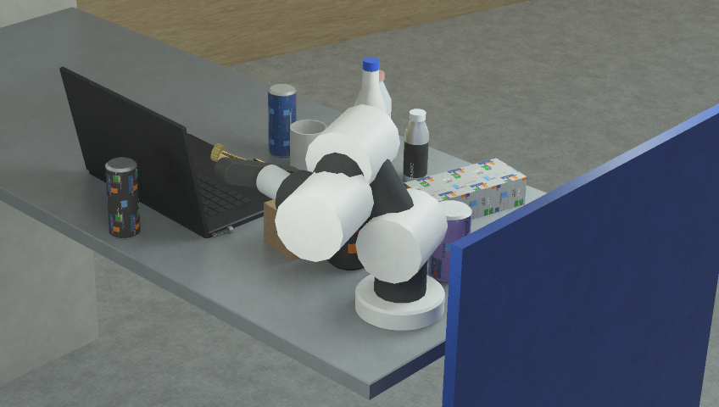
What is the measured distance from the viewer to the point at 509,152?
516.3cm

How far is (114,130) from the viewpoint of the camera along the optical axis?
264.0cm

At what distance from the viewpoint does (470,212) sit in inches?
95.83

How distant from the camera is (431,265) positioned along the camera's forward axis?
8.112 ft

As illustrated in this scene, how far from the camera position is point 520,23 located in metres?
6.308

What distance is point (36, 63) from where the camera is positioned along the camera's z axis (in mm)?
3291

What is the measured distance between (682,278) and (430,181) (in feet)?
1.571

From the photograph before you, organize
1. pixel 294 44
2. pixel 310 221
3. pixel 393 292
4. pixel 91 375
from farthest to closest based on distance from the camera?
pixel 294 44 > pixel 91 375 > pixel 393 292 > pixel 310 221

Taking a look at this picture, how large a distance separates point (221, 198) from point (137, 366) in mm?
1345

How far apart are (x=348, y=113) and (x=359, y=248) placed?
0.207 m

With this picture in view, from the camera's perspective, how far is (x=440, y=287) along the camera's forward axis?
238.6 centimetres

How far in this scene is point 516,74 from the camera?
19.031 feet

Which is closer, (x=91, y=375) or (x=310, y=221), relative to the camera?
(x=310, y=221)

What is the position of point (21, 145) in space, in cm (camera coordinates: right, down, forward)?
(-64.9, -11.2, 291.2)

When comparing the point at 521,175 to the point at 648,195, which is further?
the point at 521,175

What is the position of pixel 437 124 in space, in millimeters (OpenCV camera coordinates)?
(278, -281, 5361)

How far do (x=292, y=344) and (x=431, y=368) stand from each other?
1.691m
